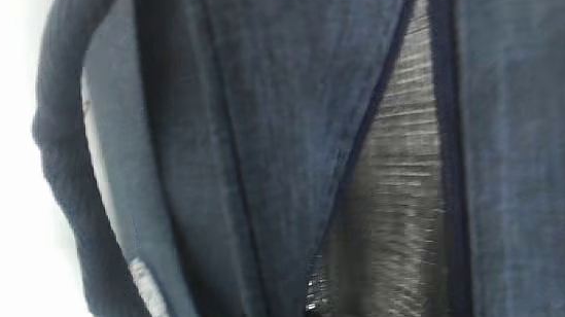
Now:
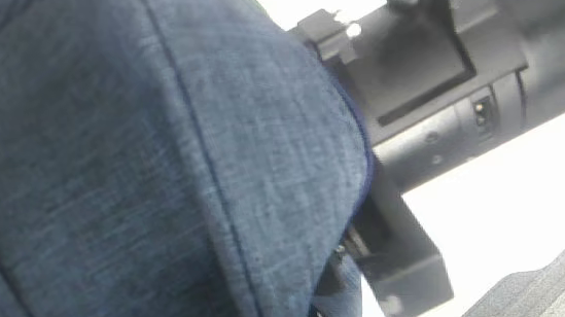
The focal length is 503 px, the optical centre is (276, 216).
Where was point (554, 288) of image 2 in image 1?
out of view
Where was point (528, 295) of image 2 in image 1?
out of view
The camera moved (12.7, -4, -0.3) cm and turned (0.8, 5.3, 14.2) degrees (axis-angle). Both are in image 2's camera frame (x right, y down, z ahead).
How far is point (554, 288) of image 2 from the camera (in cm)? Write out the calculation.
In image 1: out of view, so can't triangulate
Depth by eye ≈ 166.2 cm
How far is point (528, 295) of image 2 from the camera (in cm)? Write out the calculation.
In image 1: out of view, so can't triangulate
Depth by eye ≈ 163.6 cm
